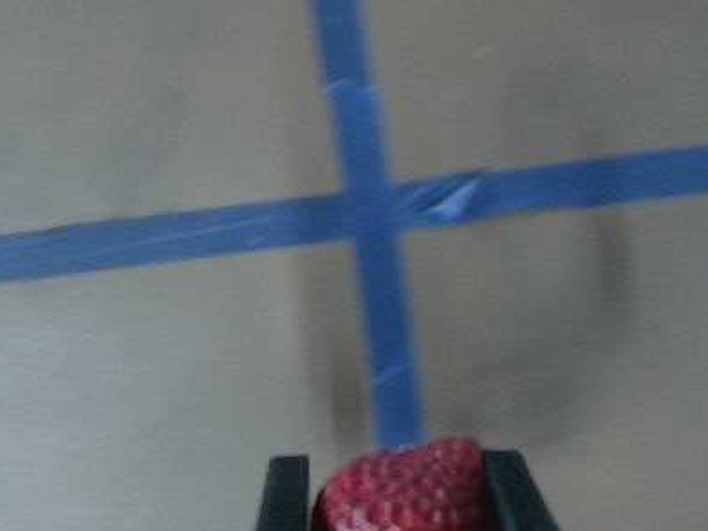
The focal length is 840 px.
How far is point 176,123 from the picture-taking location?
0.536 ft

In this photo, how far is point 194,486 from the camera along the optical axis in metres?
0.179

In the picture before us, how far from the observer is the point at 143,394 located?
17.4 cm

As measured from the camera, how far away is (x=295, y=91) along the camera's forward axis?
164mm

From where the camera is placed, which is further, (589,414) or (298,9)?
(589,414)

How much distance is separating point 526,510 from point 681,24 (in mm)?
99

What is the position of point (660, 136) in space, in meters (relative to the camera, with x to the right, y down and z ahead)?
(0.062, -0.026, 0.170)

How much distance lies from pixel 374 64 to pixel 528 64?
0.101ft

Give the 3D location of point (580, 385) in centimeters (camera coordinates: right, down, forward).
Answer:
(4.7, 2.5, 18.0)

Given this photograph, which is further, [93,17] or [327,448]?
[327,448]

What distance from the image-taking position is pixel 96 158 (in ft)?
0.538

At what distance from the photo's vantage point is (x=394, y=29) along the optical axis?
163 millimetres

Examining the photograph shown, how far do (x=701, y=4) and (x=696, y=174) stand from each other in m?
0.034

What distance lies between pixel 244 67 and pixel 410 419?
80 millimetres

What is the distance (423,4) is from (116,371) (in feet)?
0.317

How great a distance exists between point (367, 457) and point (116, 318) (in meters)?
0.060

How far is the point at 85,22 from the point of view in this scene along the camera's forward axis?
0.159 m

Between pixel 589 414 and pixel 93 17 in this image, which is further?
pixel 589 414

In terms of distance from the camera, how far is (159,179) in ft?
0.543

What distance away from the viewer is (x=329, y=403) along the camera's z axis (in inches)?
6.97

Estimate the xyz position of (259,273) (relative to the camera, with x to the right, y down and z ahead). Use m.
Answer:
(-0.019, 0.002, 0.171)
